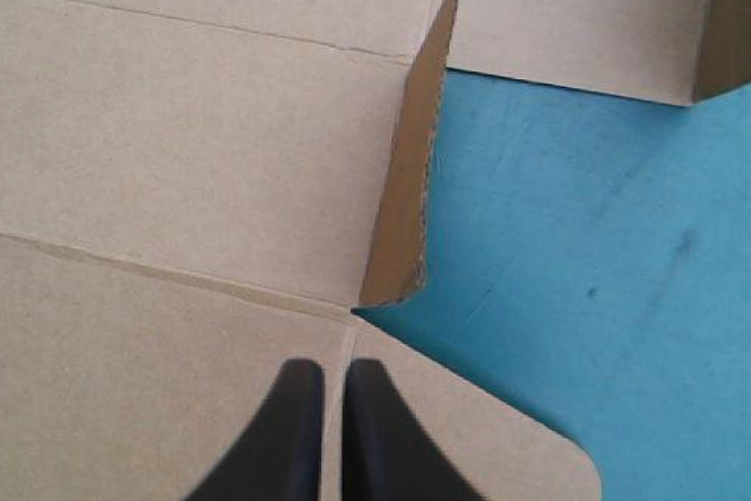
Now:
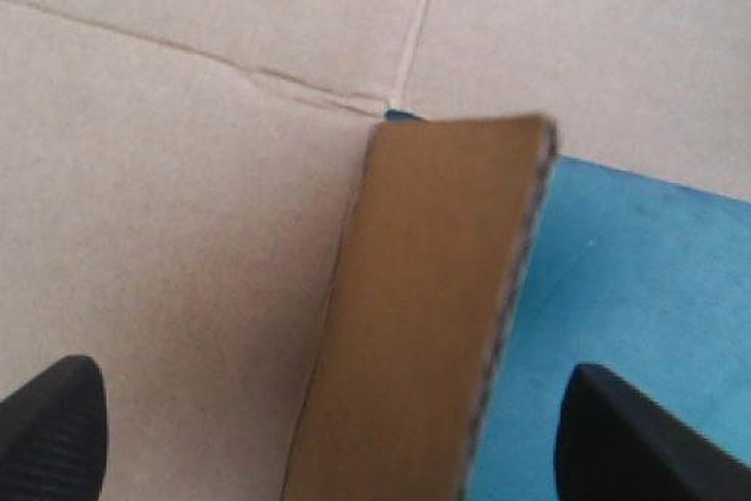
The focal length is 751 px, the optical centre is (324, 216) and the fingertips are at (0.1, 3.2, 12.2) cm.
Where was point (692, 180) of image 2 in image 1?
[574, 85]
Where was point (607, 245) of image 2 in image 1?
[535, 124]
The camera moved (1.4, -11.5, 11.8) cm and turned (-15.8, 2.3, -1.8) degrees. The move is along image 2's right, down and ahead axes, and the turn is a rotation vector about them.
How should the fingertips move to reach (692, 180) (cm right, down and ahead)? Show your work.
In image 1: (574, 85)
Lens distortion: small
With the camera's turn undone = (574, 85) rotated by (15.8, -2.3, 1.8) degrees = (569, -133)
Parallax in y = -133 - 180 = -313 px
Pixels from centre = -133 - 216 = -349 px
Depth = (focal length × move down - pixels from centre × move ahead) / parallax = (751 × (-11.5) - (-349) × 11.8) / (-313) = (-8636.5 - (-4118.2)) / (-313) = -4518.3 / (-313) = 14.4 cm
Right of the camera = (x - centre x) × depth / focal length = (692 - 324) × 14.4 / 751 = 7.1 cm
Down from the camera = (y - centre y) × depth / focal length = (180 - 216) × 14.4 / 751 = -0.7 cm
From the fingertips = (right, down, depth) - fingertips = (7.1, -0.7, 14.4) - (0.1, 3.2, 12.2) = (7.0, -3.9, 2.2) cm
Is that point where the fingertips would close? no
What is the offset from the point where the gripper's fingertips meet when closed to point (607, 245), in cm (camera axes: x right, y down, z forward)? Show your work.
In image 1: (535, 124)
Lens distortion: small
With the camera's turn undone = (535, 124) rotated by (15.8, -2.3, 1.8) degrees = (523, -90)
Parallax in y = -90 - 245 = -335 px
Pixels from centre = -90 - 216 = -306 px
Depth = (focal length × move down - pixels from centre × move ahead) / parallax = (751 × (-11.5) - (-306) × 11.8) / (-335) = (-8636.5 - (-3610.8)) / (-335) = -5025.7 / (-335) = 15.0 cm
Right of the camera = (x - centre x) × depth / focal length = (607 - 324) × 15.0 / 751 = 5.7 cm
Down from the camera = (y - centre y) × depth / focal length = (245 - 216) × 15.0 / 751 = 0.6 cm
From the fingertips = (right, down, depth) - fingertips = (5.7, 0.6, 15.0) - (0.1, 3.2, 12.2) = (5.6, -2.6, 2.8) cm
Is that point where the fingertips would close? no
